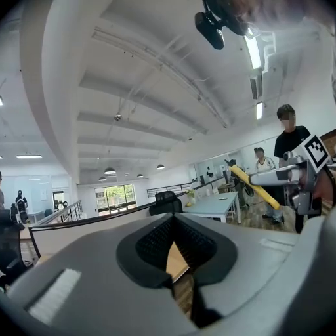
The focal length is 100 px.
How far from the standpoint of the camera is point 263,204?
7.059 feet

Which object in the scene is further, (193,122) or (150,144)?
(150,144)

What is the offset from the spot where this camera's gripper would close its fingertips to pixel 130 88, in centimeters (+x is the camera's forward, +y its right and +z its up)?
(200.7, -103.3, 210.3)

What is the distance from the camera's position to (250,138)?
3.815 m

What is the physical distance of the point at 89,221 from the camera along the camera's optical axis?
0.835 metres

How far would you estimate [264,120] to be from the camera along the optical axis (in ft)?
10.332

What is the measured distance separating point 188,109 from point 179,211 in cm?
349.5

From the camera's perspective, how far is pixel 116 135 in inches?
165.24

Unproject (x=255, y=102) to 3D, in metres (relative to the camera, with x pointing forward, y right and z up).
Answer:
(2.623, 3.355, 2.597)

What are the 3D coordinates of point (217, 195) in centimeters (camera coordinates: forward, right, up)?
(202.9, 110.9, -63.6)

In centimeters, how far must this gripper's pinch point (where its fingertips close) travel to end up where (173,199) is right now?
138.5

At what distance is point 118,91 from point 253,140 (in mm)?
5663

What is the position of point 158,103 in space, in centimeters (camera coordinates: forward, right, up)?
(285.7, -33.2, 207.4)

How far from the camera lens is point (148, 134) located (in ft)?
15.800

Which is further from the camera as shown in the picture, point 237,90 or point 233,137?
point 233,137

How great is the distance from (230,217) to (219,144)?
157.00 inches

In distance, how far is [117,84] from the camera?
188.0 centimetres

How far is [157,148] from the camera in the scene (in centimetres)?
613.8

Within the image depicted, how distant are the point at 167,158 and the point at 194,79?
5.028m

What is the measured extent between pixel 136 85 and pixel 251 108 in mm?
4481

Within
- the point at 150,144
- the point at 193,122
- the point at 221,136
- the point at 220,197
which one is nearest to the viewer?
the point at 220,197

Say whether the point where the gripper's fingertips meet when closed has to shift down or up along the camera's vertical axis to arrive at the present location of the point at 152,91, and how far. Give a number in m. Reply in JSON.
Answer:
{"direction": "up", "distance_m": 2.170}

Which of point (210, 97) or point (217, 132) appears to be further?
point (217, 132)

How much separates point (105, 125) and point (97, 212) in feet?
19.734

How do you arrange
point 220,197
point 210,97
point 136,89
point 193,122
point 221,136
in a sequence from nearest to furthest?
point 220,197 < point 136,89 < point 210,97 < point 193,122 < point 221,136

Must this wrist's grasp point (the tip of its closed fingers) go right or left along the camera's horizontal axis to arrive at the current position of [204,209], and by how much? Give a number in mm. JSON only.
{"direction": "right", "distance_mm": 539}

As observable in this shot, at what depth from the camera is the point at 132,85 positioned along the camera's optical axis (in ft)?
6.680
